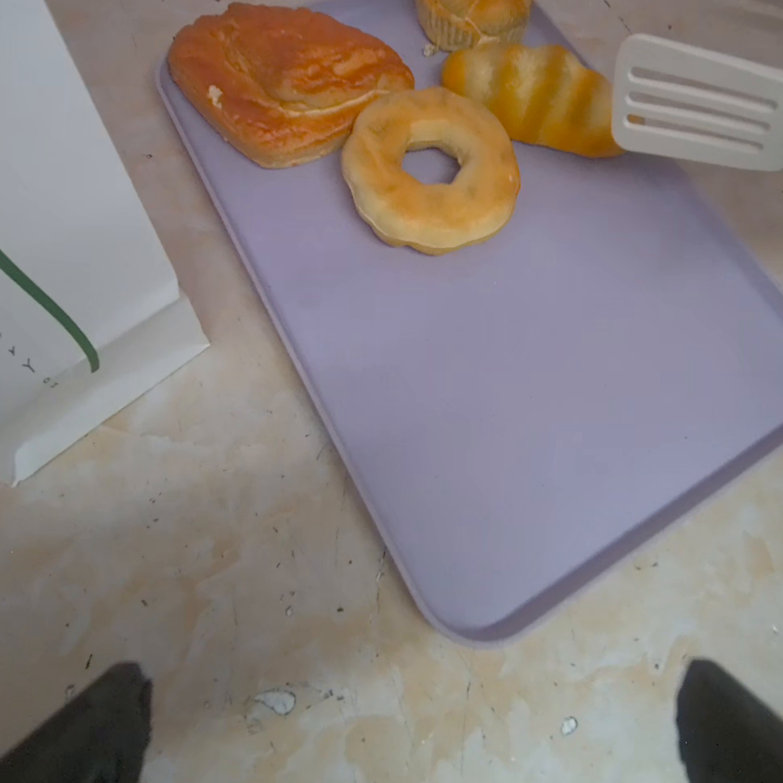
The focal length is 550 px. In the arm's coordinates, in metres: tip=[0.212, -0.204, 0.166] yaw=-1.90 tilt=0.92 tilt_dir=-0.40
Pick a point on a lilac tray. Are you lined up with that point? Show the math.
Lilac tray: pixel (549, 381)
Spot straight below the gripper: (374, 681)
Offset right in the image ~ 0.090 m
Offset up in the image ~ 0.132 m
Image right, in the arm's axes = (cos(yaw), sin(yaw)) = (cos(-1.90), sin(-1.90)) = (-0.323, -0.946)
Image up, in the arm's axes = (-sin(yaw), cos(yaw)) = (0.946, -0.323)
Move = offset right * image right + offset up * image up = 0.090 * (-0.323, -0.946) + 0.132 * (0.946, -0.323) = (0.096, -0.128) m
Goal = tip + move = (0.212, -0.204) + (0.096, -0.128) = (0.308, -0.332) m
Distance to move = sqrt(0.096**2 + (-0.128)**2) = 0.160 m
Lined up (within 0.02 m)? 0.160 >= 0.02, so no
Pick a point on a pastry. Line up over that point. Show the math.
Pastry: pixel (279, 74)
Spot straight below the gripper: (374, 681)
Offset right in the image ~ -0.060 m
Offset up in the image ~ 0.278 m
Image right, in the arm's axes = (cos(yaw), sin(yaw)) = (cos(-1.90), sin(-1.90)) = (-0.323, -0.946)
Image up, in the arm's axes = (-sin(yaw), cos(yaw)) = (0.946, -0.323)
Move = offset right * image right + offset up * image up = -0.060 * (-0.323, -0.946) + 0.278 * (0.946, -0.323) = (0.282, -0.033) m
Goal = tip + move = (0.212, -0.204) + (0.282, -0.033) = (0.494, -0.237) m
Distance to move = sqrt(0.282**2 + (-0.033)**2) = 0.284 m
Lined up already (within 0.02 m)? 0.284 >= 0.02, so no
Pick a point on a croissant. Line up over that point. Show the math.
Croissant: pixel (549, 98)
Spot straight below the gripper: (374, 681)
Offset right in the image ~ 0.097 m
Offset up in the image ~ 0.294 m
Image right, in the arm's axes = (cos(yaw), sin(yaw)) = (cos(-1.90), sin(-1.90)) = (-0.323, -0.946)
Image up, in the arm's axes = (-sin(yaw), cos(yaw)) = (0.946, -0.323)
Move = offset right * image right + offset up * image up = 0.097 * (-0.323, -0.946) + 0.294 * (0.946, -0.323) = (0.247, -0.187) m
Goal = tip + move = (0.212, -0.204) + (0.247, -0.187) = (0.459, -0.391) m
Distance to move = sqrt(0.247**2 + (-0.187)**2) = 0.310 m
Lined up already (within 0.02 m)? 0.310 >= 0.02, so no
